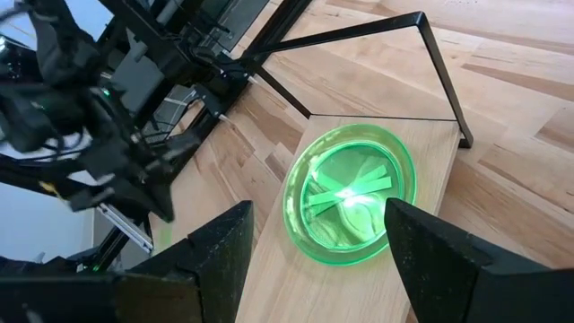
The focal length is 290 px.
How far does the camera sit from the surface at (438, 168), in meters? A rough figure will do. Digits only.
0.27

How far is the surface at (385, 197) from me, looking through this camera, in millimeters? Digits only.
295

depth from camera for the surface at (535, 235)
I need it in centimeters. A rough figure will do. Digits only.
25

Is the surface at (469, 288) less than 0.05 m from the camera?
No

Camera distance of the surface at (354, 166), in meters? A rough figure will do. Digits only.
0.33

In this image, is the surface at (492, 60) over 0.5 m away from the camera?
No

